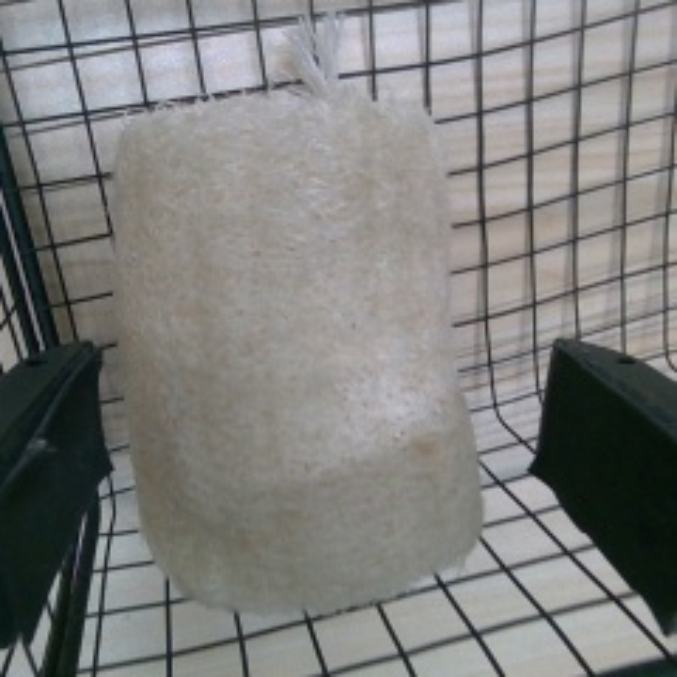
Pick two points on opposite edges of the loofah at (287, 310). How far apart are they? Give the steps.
True size ≈ 7.6 cm
Edges: (263, 96), (321, 609)
Apparent size = √((321 - 263)² + (609 - 96)²) = 516 px
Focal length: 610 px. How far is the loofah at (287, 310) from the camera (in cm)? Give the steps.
Distance = focal length · true size / apparent size = 610 · 7.6 / 516 = 9.0 cm
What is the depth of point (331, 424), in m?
0.090
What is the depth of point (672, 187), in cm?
15.9
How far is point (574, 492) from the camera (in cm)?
8.9
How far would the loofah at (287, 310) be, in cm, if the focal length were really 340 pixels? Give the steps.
Distance = focal length · true size / apparent size = 340 · 7.6 / 516 = 5.0 cm
